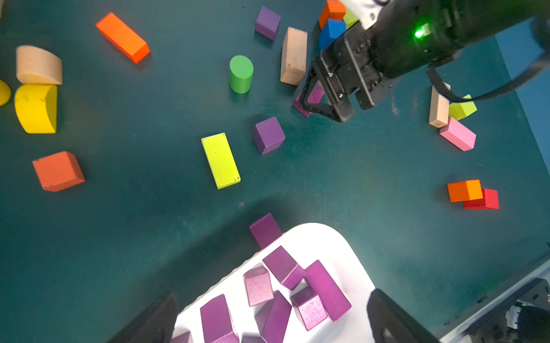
What left/right and up/down correction puts the green cylinder dead ahead of the jaws?
left by 37 millimetres, up by 103 millimetres
Along the direction of approach, how far does the brick at (287,270) lie ahead of the tips?
approx. 91 millimetres
Tool tip moves 100 millimetres along its heading. Still short of the green cylinder afterwards?
yes
Give the distance from the end effector fingertips to the white tray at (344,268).
approx. 166 millimetres
In which direction and by how much should the end effector translate sideways to align with the brick at (287,270)?
right by 18 millimetres
